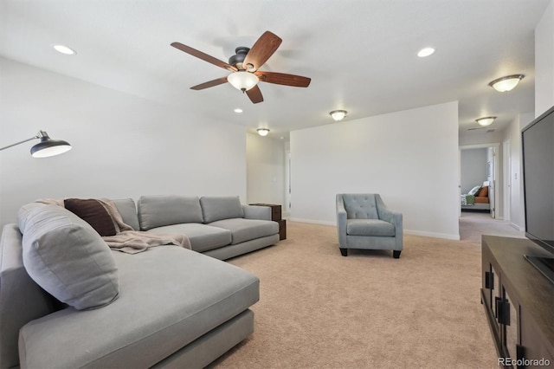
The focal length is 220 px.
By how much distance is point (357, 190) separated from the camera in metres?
5.04

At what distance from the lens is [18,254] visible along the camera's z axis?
3.66 ft

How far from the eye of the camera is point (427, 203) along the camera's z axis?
4195 mm

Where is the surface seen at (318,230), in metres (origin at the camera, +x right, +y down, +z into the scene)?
(0.87, 0.98, 4.76)

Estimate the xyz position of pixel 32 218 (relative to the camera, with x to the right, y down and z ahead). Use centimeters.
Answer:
(-132, 18, 121)

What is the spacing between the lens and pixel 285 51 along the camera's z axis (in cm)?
236

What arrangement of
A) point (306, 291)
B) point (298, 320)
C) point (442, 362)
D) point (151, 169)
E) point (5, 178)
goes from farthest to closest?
1. point (151, 169)
2. point (5, 178)
3. point (306, 291)
4. point (298, 320)
5. point (442, 362)

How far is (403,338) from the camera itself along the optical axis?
1.46 meters

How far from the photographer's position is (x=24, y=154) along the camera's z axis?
8.71ft

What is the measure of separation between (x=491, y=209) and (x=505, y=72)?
5932 mm

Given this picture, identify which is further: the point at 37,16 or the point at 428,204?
the point at 428,204

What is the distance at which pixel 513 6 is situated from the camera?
5.87ft

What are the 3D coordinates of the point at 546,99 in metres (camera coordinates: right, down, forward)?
(2.23, -0.70, 1.86)

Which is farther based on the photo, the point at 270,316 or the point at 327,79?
the point at 327,79

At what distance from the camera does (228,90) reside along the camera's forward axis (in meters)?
3.42

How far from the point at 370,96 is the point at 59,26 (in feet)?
12.6

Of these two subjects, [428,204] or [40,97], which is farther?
[428,204]

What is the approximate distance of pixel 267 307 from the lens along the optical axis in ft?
6.00

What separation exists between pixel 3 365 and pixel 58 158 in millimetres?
2837

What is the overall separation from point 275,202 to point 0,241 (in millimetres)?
5916

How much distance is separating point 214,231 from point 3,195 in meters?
2.35

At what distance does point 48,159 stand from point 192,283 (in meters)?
2.97

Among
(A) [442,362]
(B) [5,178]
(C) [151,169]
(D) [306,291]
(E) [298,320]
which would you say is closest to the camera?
(A) [442,362]
